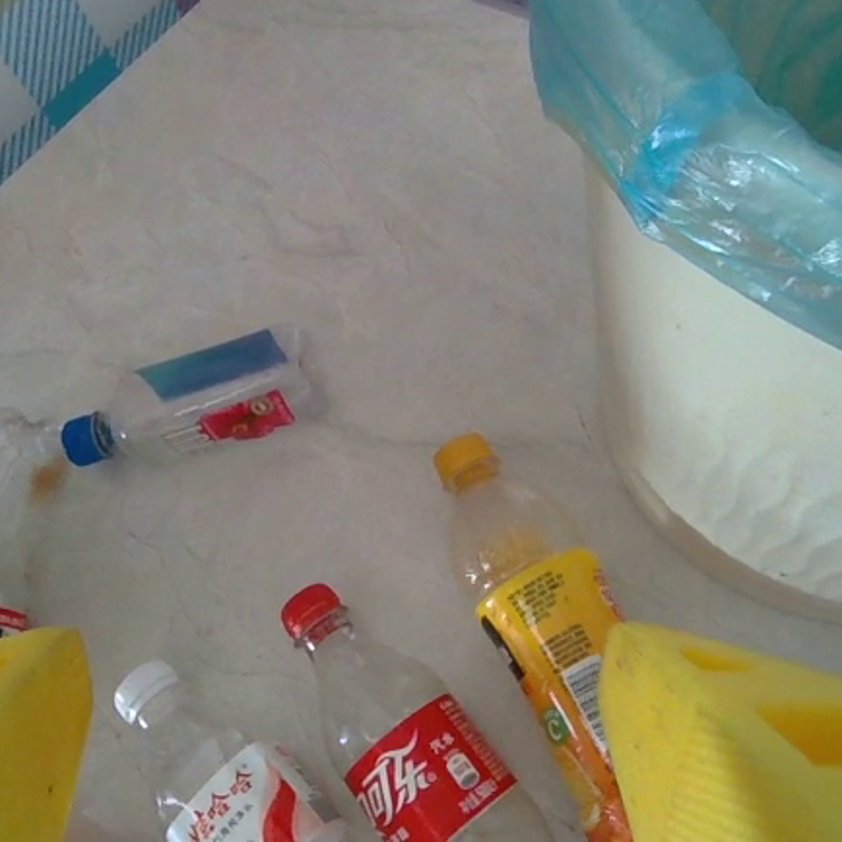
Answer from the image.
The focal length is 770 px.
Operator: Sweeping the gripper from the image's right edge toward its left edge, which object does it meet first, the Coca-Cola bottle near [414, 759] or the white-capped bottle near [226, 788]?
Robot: the Coca-Cola bottle
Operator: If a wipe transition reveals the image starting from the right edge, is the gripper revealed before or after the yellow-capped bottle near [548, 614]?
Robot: after
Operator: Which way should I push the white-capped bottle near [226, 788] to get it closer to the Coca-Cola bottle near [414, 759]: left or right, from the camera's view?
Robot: right
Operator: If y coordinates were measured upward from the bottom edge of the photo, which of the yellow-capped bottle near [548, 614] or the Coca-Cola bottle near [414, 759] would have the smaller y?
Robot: the Coca-Cola bottle
